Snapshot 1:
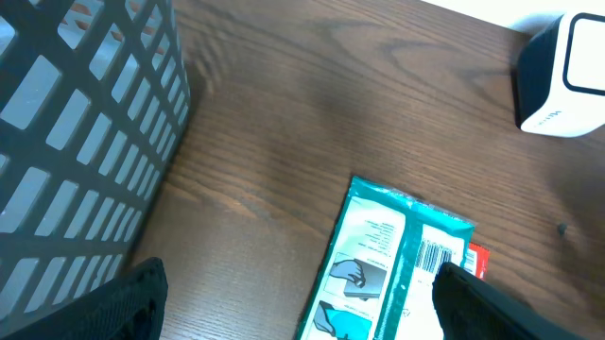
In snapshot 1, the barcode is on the right.
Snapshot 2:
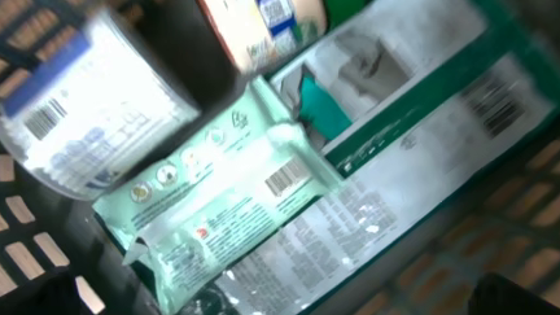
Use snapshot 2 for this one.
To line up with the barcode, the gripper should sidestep right.
